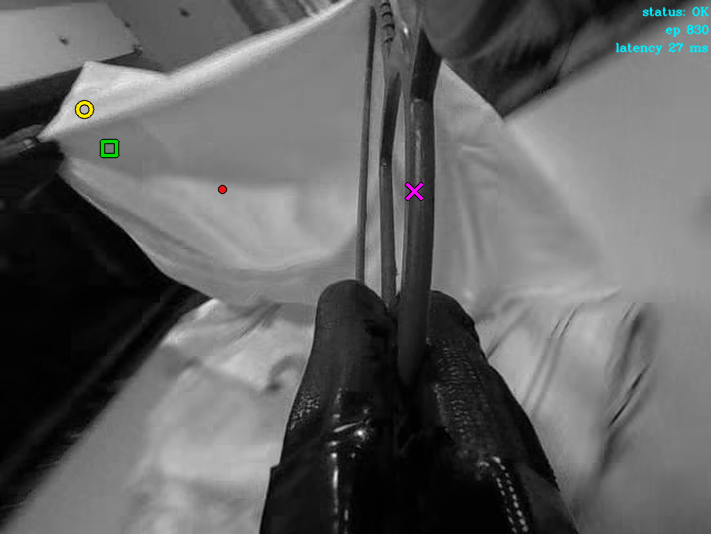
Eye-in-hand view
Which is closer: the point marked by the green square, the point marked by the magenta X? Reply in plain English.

The point marked by the magenta X, by the look of it.

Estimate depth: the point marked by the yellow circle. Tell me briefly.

About 26.8 cm.

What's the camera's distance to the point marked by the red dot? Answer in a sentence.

The camera is 28.3 cm from the point marked by the red dot.

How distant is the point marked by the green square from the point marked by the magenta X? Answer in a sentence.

I get 27.1 cm.

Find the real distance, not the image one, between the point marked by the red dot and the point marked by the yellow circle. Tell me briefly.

roughly 9.2 cm

